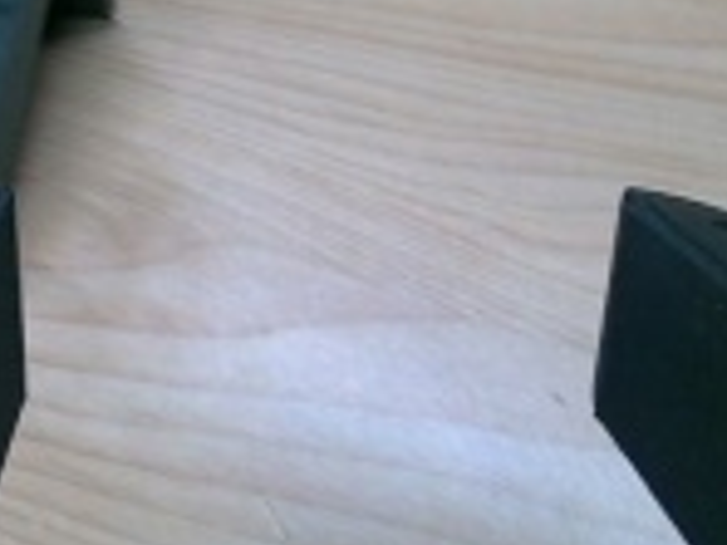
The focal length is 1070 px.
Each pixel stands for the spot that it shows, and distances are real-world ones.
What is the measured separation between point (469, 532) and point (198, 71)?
131mm

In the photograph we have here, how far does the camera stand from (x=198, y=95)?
0.255 metres

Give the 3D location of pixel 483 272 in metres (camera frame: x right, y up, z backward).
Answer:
(0.023, 0.000, -0.220)

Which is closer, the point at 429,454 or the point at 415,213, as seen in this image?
the point at 429,454

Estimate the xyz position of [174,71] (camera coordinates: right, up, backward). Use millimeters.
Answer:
(-47, 50, -260)

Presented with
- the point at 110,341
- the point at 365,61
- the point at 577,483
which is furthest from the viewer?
the point at 365,61

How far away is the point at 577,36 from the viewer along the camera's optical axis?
0.252 meters

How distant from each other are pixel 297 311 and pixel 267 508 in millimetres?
42

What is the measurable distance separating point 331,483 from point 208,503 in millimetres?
23

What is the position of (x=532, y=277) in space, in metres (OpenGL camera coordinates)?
(0.033, -0.001, -0.219)

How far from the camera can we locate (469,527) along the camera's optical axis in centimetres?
19.2

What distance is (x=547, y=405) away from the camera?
0.203 meters

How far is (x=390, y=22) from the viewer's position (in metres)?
0.261

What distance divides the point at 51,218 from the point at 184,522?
0.082m

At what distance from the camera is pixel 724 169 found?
228 millimetres

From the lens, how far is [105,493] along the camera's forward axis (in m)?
0.201

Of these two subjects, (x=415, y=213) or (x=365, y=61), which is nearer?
(x=415, y=213)

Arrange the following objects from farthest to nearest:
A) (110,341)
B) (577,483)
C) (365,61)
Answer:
(365,61) → (110,341) → (577,483)

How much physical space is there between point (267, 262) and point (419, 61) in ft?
0.210

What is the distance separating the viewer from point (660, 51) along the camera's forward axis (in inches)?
9.74

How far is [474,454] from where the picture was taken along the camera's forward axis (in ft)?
0.654

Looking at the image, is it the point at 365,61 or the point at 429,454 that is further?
the point at 365,61
